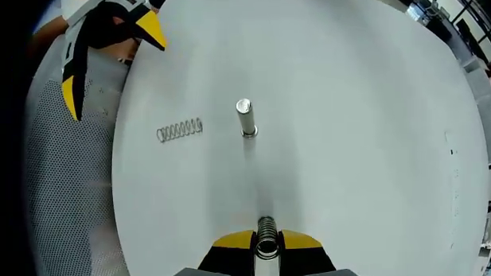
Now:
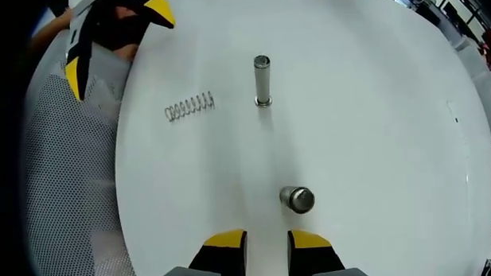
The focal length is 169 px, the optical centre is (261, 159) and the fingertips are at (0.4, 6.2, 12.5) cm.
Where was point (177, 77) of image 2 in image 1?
[172, 95]
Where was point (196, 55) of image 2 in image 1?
[191, 72]
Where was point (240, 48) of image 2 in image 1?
[238, 66]
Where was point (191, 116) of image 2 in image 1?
[181, 139]
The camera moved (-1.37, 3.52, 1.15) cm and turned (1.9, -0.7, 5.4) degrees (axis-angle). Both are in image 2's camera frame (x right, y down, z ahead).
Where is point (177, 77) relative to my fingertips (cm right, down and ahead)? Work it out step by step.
In image 1: (172, 95)
Lens distortion: too large to triangulate
Estimated depth ≈ 16.9 cm
Right of the camera ≈ -10.2 cm
Down from the camera ≈ -9.9 cm
Offset = (right, down, depth) − fingertips = (-10.2, -9.9, 16.9) − (0.4, 6.2, 12.5) = (-10.6, -16.1, 4.4) cm
Between the fingers? no
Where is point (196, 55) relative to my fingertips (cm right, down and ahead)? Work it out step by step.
In image 1: (191, 72)
Lens distortion: too large to triangulate
Estimated depth ≈ 17.5 cm
Right of the camera ≈ -8.2 cm
Down from the camera ≈ -13.3 cm
Offset = (right, down, depth) − fingertips = (-8.2, -13.3, 17.5) − (0.4, 6.2, 12.5) = (-8.6, -19.5, 5.0) cm
Between the fingers? no
